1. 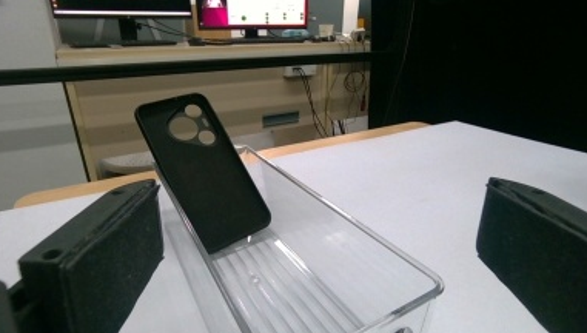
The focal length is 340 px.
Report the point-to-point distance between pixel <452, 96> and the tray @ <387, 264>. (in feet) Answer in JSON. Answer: {"result_ft": 4.9}
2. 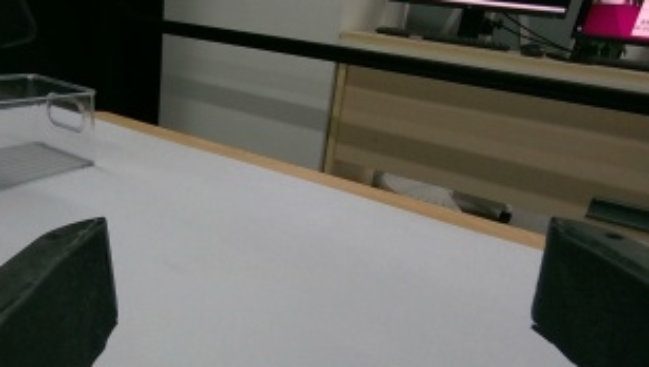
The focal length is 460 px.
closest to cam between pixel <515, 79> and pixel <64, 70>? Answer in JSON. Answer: {"result": "pixel <515, 79>"}
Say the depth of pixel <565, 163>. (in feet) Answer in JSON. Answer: {"result_ft": 4.4}
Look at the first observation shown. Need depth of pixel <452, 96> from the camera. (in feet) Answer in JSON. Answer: {"result_ft": 4.9}
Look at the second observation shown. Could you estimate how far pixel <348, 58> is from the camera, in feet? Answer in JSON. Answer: {"result_ft": 3.8}
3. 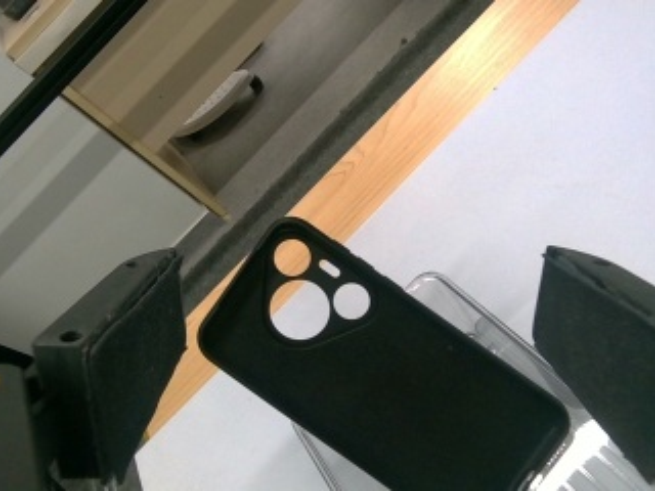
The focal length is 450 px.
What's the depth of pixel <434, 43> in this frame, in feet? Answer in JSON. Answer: {"result_ft": 4.6}
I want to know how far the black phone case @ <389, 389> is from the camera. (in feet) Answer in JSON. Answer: {"result_ft": 0.7}
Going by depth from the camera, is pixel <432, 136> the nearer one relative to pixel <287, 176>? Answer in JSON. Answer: {"result": true}
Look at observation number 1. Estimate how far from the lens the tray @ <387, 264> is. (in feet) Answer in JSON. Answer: {"result_ft": 0.6}
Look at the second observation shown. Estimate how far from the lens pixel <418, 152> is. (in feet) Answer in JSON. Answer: {"result_ft": 4.9}
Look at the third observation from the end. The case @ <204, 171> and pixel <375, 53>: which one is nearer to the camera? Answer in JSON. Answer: {"result": "case @ <204, 171>"}
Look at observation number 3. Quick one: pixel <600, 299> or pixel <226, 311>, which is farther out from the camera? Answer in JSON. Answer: {"result": "pixel <226, 311>"}
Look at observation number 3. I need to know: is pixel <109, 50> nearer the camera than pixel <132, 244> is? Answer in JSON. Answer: {"result": true}
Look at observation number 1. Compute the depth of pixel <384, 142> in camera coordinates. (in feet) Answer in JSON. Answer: {"result_ft": 2.0}
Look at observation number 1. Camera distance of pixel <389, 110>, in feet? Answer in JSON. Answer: {"result_ft": 5.2}
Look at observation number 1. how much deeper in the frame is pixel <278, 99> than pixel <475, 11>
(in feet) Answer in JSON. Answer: {"result_ft": 1.0}
